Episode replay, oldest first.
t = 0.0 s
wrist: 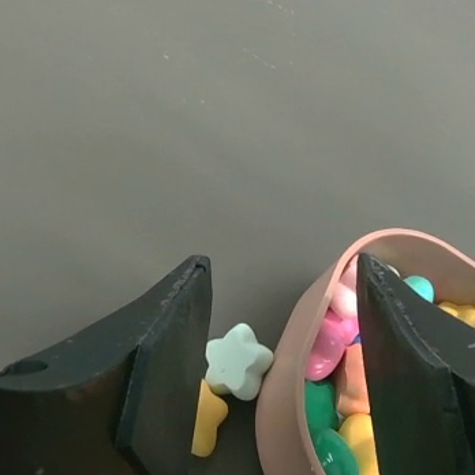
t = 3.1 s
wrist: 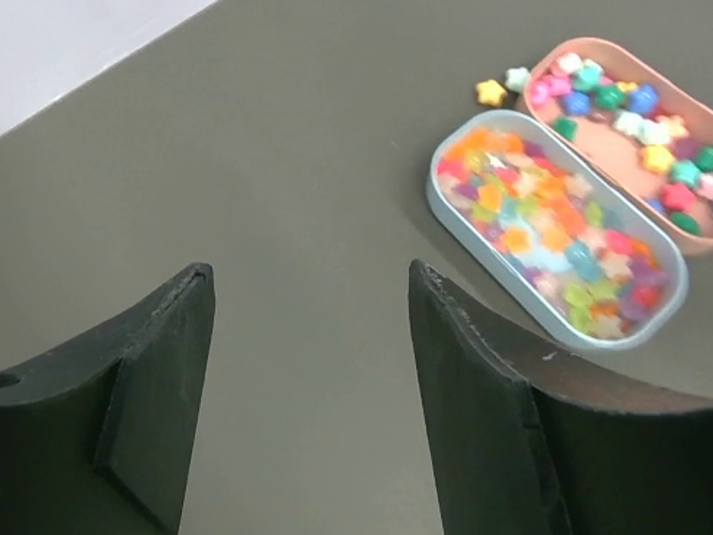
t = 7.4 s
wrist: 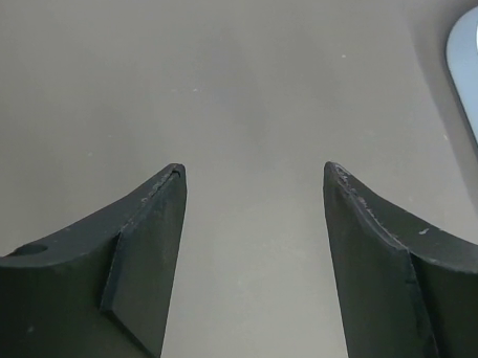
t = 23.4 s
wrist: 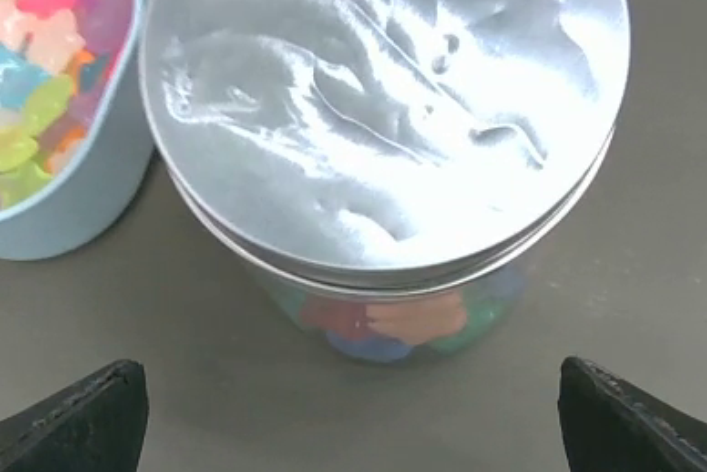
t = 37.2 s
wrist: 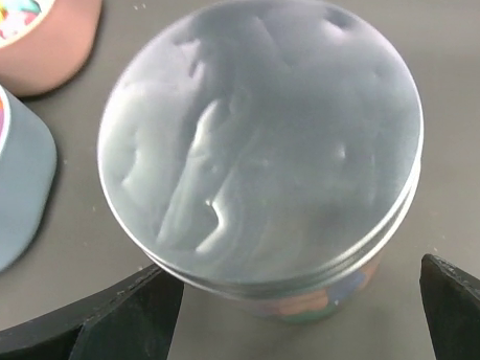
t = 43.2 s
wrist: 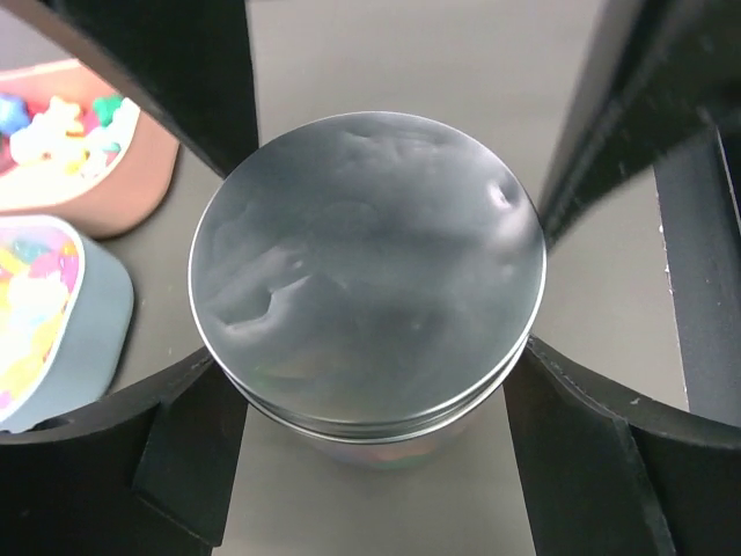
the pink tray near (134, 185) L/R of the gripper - left
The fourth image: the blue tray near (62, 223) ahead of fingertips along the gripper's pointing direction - 62 mm
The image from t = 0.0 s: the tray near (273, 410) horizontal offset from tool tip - left by 2 mm
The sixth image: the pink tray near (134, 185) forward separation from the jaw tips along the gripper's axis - 110 mm
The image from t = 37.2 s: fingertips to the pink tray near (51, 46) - 184 mm
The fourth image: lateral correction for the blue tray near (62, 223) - left
